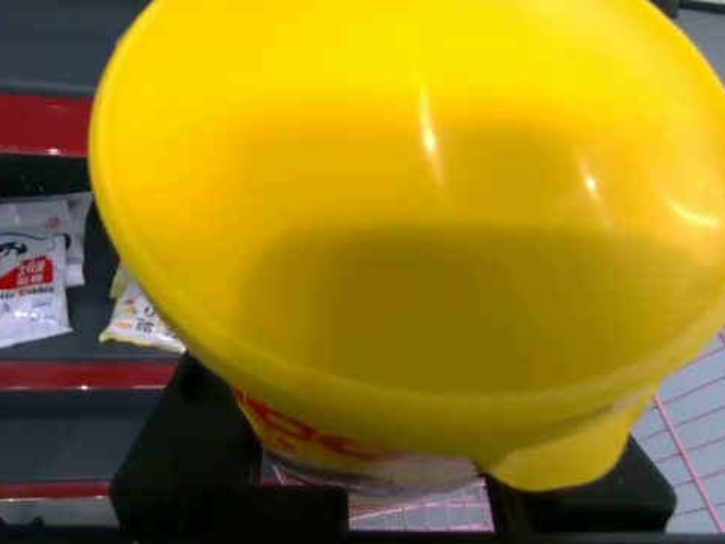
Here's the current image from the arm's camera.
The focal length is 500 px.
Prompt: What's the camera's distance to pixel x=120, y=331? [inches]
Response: 25.7 inches

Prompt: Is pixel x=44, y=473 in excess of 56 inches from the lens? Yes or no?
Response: no

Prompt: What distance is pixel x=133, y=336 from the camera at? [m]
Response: 0.655 metres

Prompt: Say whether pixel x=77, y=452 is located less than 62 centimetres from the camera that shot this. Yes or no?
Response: no

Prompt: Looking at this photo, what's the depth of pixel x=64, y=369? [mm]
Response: 639 millimetres

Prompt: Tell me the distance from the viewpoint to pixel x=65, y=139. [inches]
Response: 13.4 inches

